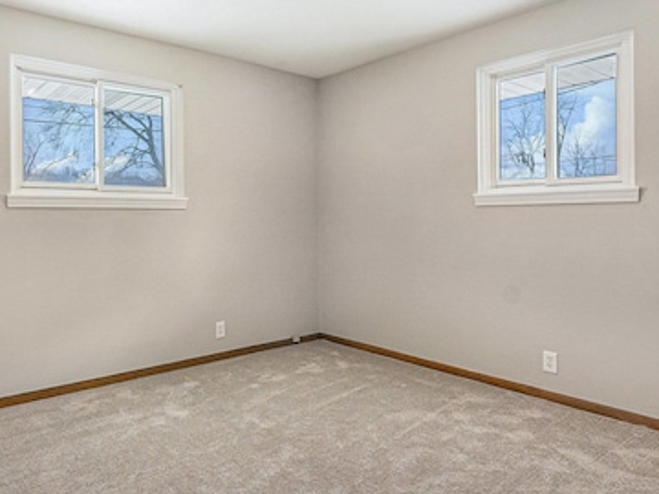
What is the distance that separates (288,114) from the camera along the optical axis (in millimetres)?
4558

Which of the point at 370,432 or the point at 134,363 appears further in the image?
the point at 134,363

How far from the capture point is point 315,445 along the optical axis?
2619 mm

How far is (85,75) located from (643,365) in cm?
379

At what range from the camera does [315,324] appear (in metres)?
4.90

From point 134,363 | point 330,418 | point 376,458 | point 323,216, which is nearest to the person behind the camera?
point 376,458

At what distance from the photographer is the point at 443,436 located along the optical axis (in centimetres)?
279

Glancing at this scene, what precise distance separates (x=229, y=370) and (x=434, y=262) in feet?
5.66

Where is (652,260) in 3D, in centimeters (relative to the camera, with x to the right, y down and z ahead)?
(169, 6, 296)

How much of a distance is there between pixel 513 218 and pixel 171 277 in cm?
242

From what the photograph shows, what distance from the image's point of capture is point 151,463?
7.72 ft

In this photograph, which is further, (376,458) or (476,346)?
(476,346)

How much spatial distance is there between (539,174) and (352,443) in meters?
2.09

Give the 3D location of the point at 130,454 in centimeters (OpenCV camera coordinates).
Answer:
(-96, 99, 243)

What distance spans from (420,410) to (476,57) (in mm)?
2358

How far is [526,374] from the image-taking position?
11.5 feet

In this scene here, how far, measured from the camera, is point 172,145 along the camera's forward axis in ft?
12.4

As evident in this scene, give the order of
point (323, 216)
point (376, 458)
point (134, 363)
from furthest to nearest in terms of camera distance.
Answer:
point (323, 216)
point (134, 363)
point (376, 458)

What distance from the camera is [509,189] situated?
11.8 feet

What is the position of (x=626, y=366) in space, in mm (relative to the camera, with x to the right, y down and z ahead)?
(1613, 652, 3084)

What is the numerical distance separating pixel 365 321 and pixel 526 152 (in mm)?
1851

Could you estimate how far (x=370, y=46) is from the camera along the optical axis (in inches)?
154

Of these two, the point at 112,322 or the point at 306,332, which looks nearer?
the point at 112,322
